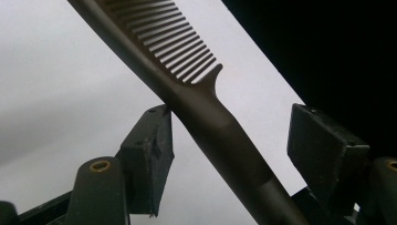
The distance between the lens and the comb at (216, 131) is nine centimetres.
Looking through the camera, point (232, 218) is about twenty-two centimetres away.
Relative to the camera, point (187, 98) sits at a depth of nine centimetres.
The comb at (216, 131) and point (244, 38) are thirty-one centimetres apart.
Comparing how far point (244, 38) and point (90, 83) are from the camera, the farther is point (244, 38).
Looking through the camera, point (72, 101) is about twenty centimetres away.
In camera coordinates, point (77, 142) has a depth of nineteen centimetres.
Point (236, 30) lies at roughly thirty-six centimetres from the camera.
